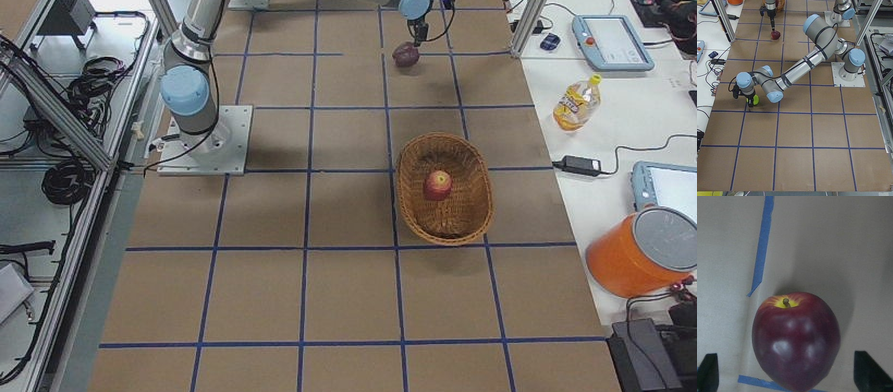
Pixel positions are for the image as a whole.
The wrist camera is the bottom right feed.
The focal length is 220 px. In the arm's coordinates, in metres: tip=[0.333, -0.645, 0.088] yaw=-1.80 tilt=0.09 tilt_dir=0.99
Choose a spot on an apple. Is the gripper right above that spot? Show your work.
Apple: at (795, 339)
Going straight down, the gripper lands at: (785, 343)
Offset right in the image ≈ 0.009 m
Offset up in the image ≈ 0.003 m
Image right, in the arm's axes = (cos(yaw), sin(yaw)) = (cos(-1.80), sin(-1.80)) = (-0.227, -0.974)
Image up, in the arm's axes = (-sin(yaw), cos(yaw)) = (0.974, -0.227)
Move = offset right · image right + offset up · image up = 0.009 · (-0.227, -0.974) + 0.003 · (0.974, -0.227) = (0.001, -0.009) m
Target = tip + move = (0.333, -0.645) + (0.001, -0.009) = (0.334, -0.654) m
Length of the move = √(0.001² + (-0.009)²) = 0.009 m
Lined up (within 0.02 m)? 0.009 < 0.02, so yes
